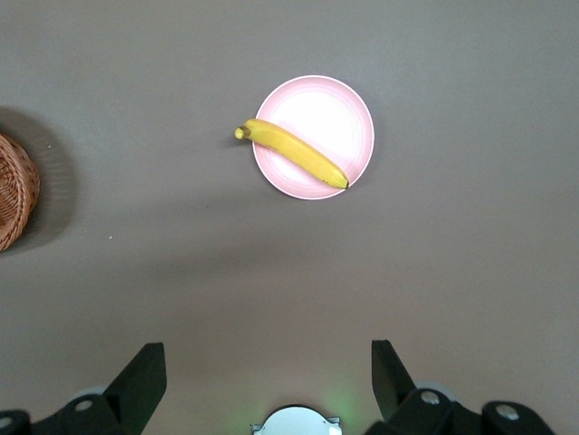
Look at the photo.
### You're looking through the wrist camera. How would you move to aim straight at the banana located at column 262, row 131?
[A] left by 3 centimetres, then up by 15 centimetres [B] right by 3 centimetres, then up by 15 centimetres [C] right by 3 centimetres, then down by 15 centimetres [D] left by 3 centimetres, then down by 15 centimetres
[A] left by 3 centimetres, then up by 15 centimetres

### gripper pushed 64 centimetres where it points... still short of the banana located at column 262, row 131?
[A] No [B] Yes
[A] No

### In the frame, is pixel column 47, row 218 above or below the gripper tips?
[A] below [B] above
[B] above

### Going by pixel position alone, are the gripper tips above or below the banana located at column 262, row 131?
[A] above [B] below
[B] below

